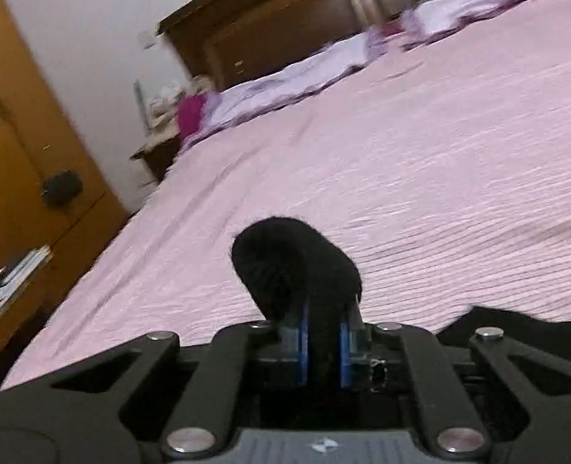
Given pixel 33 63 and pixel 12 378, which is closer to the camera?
pixel 12 378

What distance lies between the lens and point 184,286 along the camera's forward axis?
2.298 ft

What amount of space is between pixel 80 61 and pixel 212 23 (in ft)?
2.957

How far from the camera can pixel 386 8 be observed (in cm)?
162.8

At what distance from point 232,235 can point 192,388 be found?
704mm

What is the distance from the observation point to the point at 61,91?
7.885ft

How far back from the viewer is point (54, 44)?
2247mm

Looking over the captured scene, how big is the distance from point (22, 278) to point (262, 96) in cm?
97.0

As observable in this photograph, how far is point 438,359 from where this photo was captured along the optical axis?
82 millimetres

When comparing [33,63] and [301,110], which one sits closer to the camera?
[301,110]

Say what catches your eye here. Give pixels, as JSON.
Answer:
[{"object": "black garment", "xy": [295, 267]}]

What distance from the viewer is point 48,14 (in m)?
2.150

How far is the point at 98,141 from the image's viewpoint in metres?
2.529

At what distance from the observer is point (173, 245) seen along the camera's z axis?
34.25 inches

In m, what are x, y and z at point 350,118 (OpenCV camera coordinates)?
(0.139, -0.247, 0.964)

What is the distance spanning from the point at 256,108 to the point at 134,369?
1459 mm

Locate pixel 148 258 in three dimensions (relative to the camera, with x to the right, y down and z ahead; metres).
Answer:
(-0.272, 0.054, 0.875)

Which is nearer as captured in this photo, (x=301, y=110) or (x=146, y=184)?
(x=301, y=110)
